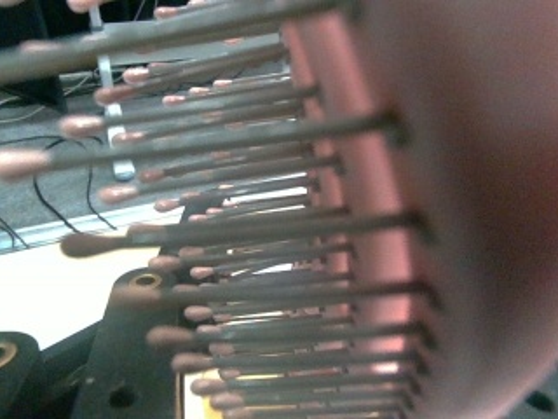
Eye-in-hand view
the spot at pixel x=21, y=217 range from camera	42.5 in.
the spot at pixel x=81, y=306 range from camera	10.4 in.
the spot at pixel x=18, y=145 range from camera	52.0 in.
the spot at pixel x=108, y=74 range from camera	53.3 in.
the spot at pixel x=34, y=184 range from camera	46.7 in.
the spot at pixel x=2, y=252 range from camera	38.6 in.
